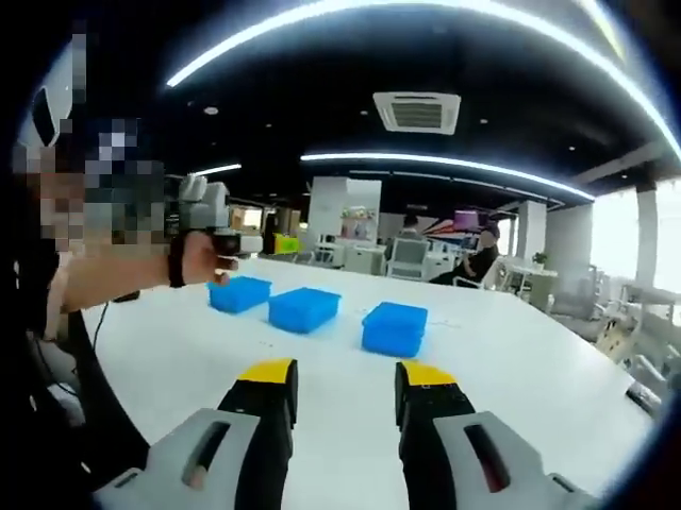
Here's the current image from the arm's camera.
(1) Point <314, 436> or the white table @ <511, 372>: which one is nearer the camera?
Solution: point <314, 436>
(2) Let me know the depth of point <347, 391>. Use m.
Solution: approx. 0.275m
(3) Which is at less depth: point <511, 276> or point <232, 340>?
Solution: point <232, 340>
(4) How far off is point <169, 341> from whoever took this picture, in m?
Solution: approx. 0.295m
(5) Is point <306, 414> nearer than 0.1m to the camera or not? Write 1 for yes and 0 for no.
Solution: 0
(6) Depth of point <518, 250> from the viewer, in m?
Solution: approx. 4.333m
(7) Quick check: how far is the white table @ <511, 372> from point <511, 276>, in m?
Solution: approx. 4.337m
